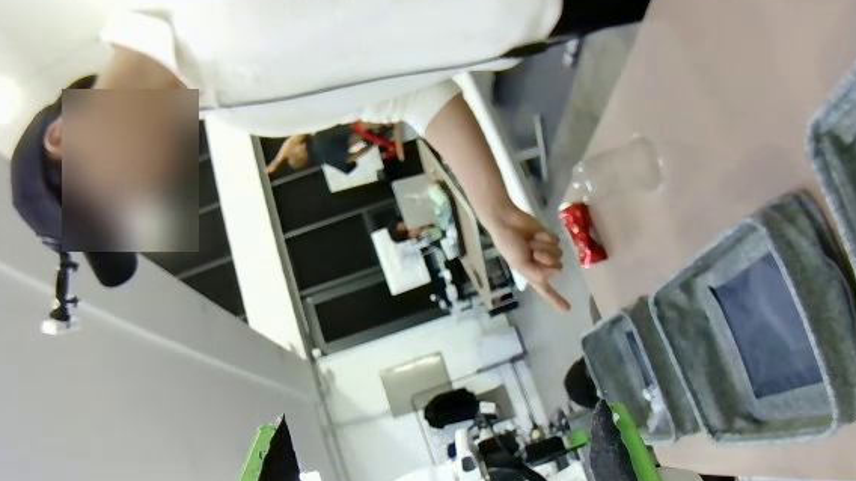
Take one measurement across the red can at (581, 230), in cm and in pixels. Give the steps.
Actual size ≈ 11.7 cm
Edge pixels: (570, 204), (595, 262)
Size in the image = sqrt((595 - 570)^2 + (262 - 204)^2) = 63 px
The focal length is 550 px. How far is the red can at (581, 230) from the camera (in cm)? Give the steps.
Depth = focal length * actual size / size in the image = 550 * 11.7 / 63 = 102.1 cm
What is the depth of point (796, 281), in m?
0.403
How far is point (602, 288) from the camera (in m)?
1.076
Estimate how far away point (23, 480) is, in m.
1.434
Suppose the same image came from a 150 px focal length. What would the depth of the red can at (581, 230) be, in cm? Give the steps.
Depth = focal length * actual size / size in the image = 150 * 11.7 / 63 = 27.9 cm
